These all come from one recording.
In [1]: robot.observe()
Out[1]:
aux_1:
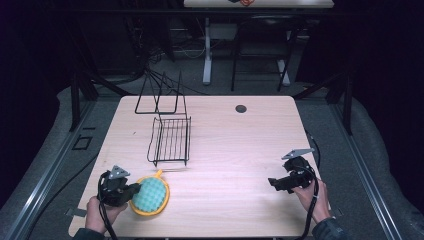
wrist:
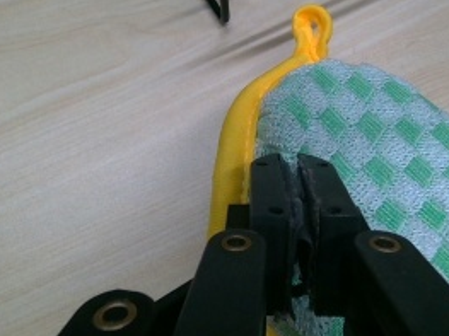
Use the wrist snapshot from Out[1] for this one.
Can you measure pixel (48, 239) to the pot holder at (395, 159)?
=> 0.140 m
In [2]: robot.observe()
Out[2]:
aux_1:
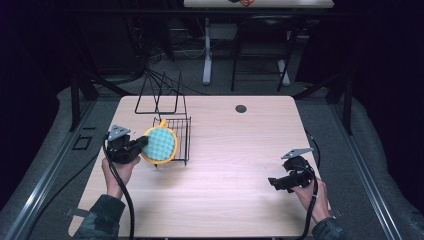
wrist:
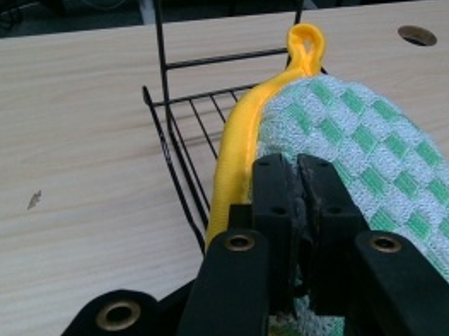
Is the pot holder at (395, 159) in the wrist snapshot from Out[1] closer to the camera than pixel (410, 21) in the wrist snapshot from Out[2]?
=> Yes
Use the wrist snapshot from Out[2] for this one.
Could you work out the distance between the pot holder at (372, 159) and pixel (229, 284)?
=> 0.095 m
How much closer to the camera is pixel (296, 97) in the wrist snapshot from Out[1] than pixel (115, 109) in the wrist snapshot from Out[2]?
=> 0.188 m
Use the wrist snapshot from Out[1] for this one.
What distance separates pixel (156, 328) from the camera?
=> 0.062 m
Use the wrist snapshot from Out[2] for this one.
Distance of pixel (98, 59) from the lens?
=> 0.384 m
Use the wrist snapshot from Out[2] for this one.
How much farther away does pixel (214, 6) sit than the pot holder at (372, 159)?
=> 1.625 m
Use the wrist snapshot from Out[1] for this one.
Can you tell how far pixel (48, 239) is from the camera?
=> 0.157 m
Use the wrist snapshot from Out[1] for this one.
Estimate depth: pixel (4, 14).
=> 0.195 m
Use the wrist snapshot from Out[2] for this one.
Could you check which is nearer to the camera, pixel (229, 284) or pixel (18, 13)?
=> Pixel (229, 284)
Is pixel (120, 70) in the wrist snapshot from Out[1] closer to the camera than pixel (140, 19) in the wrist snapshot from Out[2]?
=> Yes
